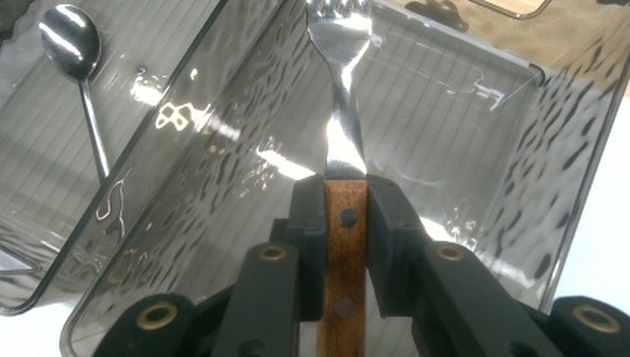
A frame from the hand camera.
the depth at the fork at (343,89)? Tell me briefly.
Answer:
The camera is 92 millimeters from the fork at (343,89).
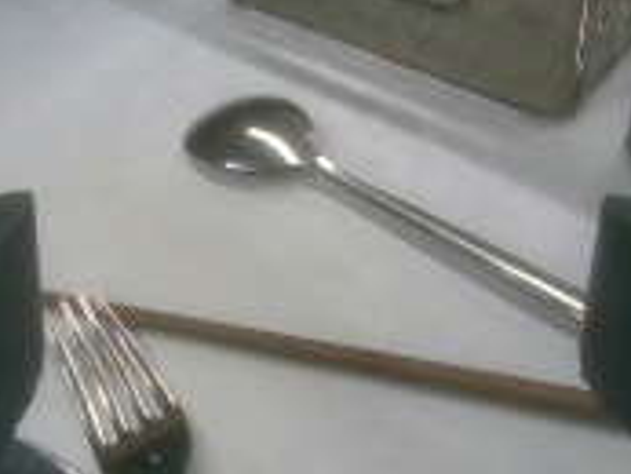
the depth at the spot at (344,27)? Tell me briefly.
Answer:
The camera is 283 millimeters from the spot at (344,27).
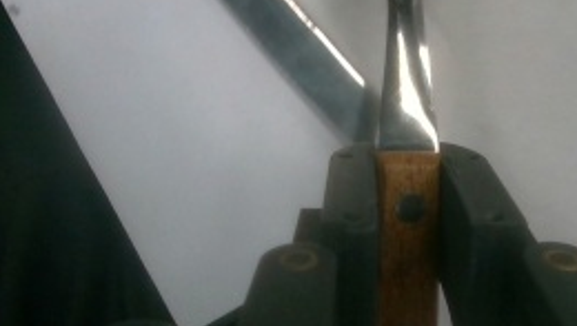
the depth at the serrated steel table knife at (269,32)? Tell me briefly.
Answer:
The camera is 136 millimeters from the serrated steel table knife at (269,32).
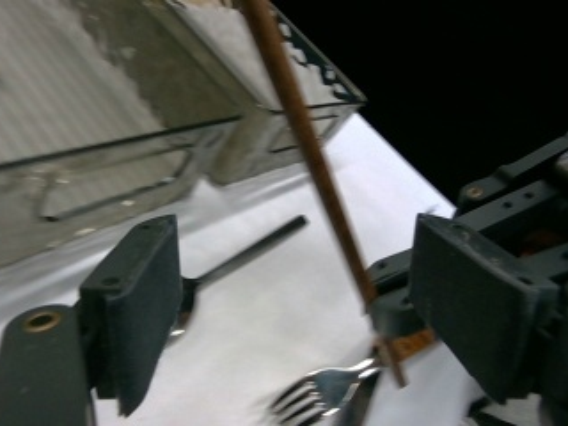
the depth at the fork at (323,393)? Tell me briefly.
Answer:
The camera is 227 millimeters from the fork at (323,393).
